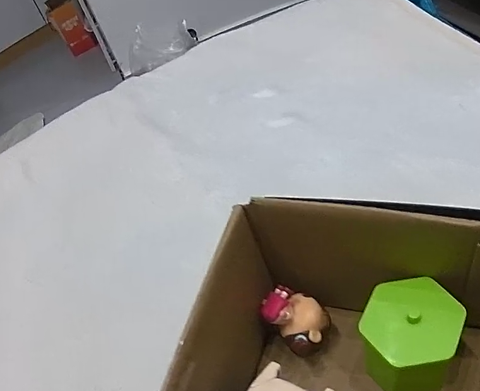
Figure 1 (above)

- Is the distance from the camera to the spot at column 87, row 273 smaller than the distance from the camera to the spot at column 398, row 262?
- Nope.
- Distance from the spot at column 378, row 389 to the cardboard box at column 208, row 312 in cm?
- 10.9 cm.
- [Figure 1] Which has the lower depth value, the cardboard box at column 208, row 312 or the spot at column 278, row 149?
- The cardboard box at column 208, row 312.
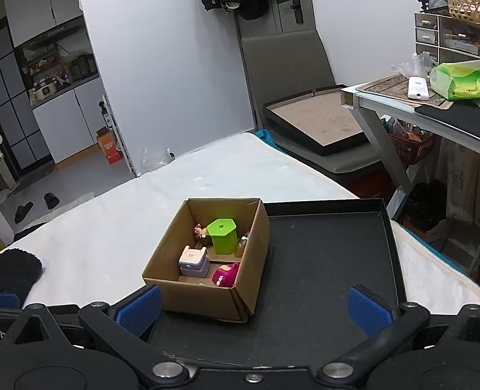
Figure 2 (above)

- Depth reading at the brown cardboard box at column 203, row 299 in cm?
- 38.3 cm.
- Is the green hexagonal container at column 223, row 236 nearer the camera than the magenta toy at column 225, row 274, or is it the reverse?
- The magenta toy.
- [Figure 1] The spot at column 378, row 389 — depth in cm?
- 23.7 cm.
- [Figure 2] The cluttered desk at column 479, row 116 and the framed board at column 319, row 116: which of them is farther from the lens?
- The framed board.
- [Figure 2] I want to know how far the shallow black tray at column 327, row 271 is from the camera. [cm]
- 45.6 cm.
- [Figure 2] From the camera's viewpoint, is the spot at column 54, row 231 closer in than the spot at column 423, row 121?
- Nope.
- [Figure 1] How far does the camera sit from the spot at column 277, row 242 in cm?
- 25.3 cm.
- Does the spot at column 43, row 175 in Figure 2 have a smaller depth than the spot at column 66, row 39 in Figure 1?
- Nope.
